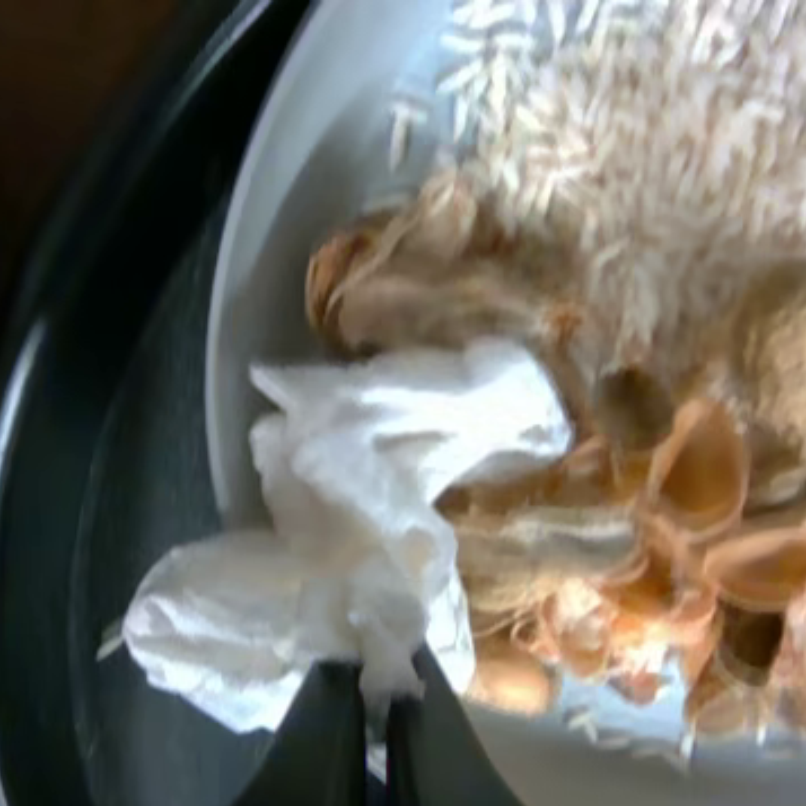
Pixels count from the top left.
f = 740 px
(1) in gripper-cam coordinates, is the crumpled white tissue at [348, 531] an up move or a down move?
Solution: up
(2) in gripper-cam coordinates, is the white plate at [265, 249] an up move or a down move?
Solution: up
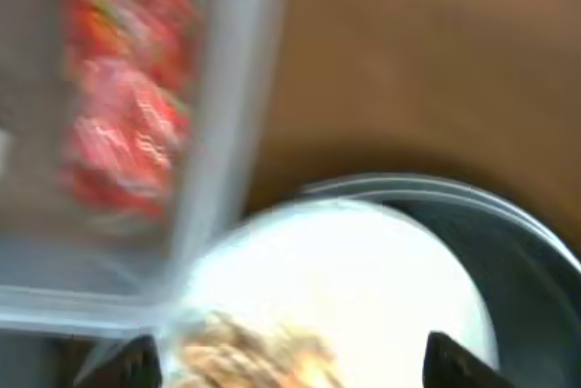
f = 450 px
(3) in gripper-cam coordinates, is the red wrapper at [130, 102] an up move or a down move?
Solution: up
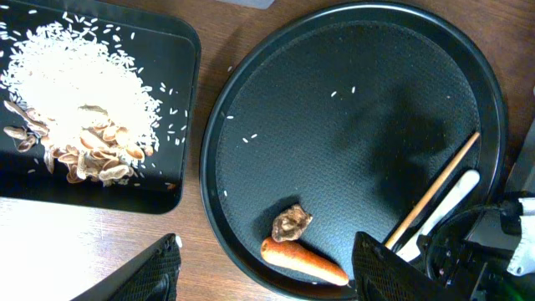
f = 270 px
(4) in gripper-cam coordinates, is the black rectangular tray at [180, 50] an up move or a down move?
Solution: up
